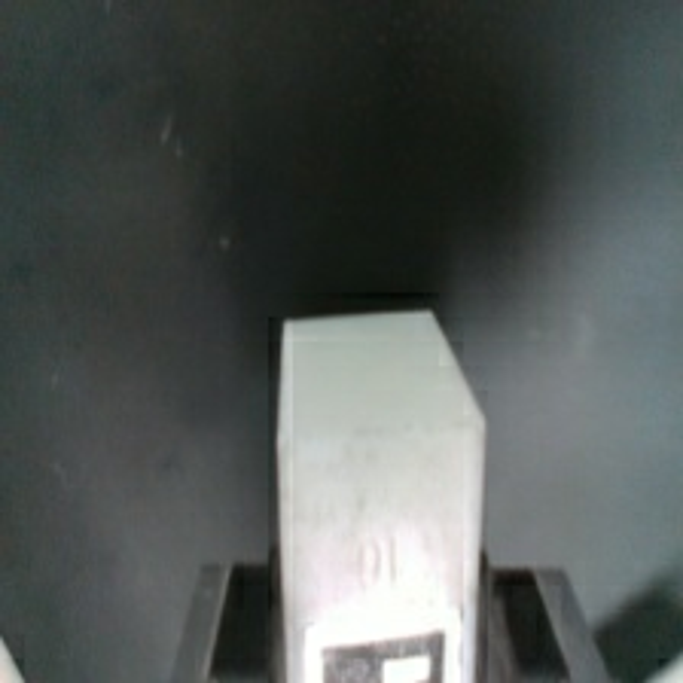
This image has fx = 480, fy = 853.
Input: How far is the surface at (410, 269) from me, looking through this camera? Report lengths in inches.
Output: About 4.0 inches
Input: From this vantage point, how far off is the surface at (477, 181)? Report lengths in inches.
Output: About 3.9 inches
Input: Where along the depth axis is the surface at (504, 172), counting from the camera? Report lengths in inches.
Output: About 3.9 inches
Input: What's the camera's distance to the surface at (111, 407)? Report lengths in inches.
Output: About 3.9 inches
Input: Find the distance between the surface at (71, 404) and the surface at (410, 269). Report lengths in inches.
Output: About 2.8 inches
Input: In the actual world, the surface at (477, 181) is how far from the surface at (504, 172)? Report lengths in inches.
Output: About 0.2 inches
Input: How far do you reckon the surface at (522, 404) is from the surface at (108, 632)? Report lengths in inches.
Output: About 3.9 inches
